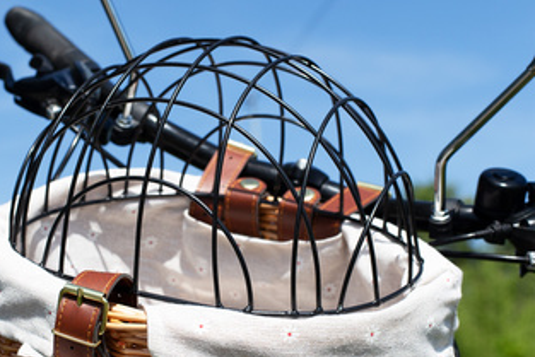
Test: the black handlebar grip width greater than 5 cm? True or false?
false
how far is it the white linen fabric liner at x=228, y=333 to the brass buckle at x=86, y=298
10.9 cm
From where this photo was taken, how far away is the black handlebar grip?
148.3 cm
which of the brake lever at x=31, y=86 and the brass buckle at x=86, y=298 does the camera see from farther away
the brake lever
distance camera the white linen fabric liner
94.3 cm
